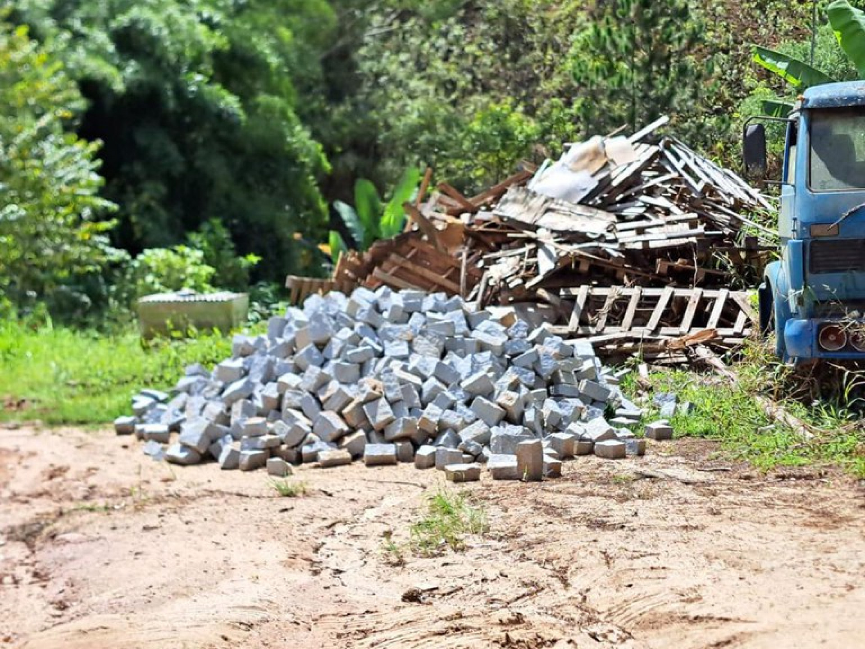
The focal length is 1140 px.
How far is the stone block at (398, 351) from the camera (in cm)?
993.8
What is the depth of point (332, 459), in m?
9.266
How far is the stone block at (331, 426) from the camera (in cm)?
955.5
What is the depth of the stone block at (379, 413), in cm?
933.6
